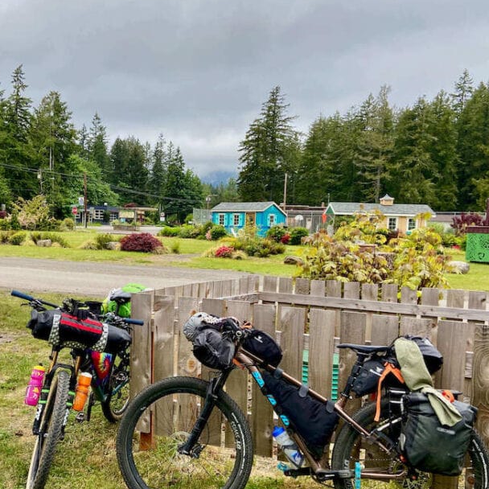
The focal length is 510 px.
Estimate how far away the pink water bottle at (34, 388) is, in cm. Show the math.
Edge pixels: (40, 365), (29, 406)
Actual span ~ 25.2 cm
Span in pixels = sqrt((40 - 29)**2 + (406 - 365)**2) = 42 px
Distance from the camera = focal length * actual span / span in pixels = 510 * 25.2 / 42 = 306.0 cm
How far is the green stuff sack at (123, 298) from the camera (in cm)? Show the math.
Edge pixels: (135, 283), (117, 316)
Actual span ~ 28.5 cm
Span in pixels = sqrt((135 - 117)**2 + (316 - 283)**2) = 38 px
Distance from the camera = focal length * actual span / span in pixels = 510 * 28.5 / 38 = 382.5 cm
